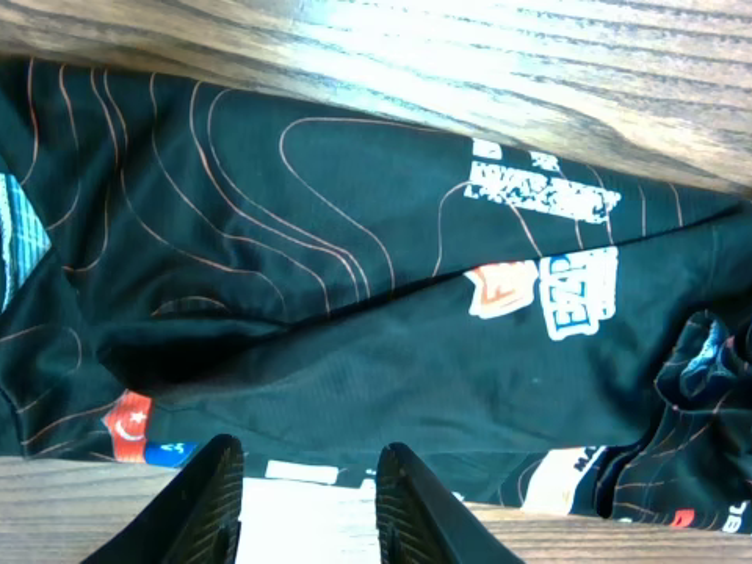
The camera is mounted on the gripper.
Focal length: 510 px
Based on this camera view, which vertical direction (up or down) moves the gripper toward the white label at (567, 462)? Format: JSON -> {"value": "down"}
Left or right: which way does the white label travel to reach the dark garment at (306, 276) in this shot? Format: JSON -> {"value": "left"}
Which way, up or down in the image, would the dark garment at (306, 276) have to slide to end up at the white label? Format: JSON -> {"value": "down"}
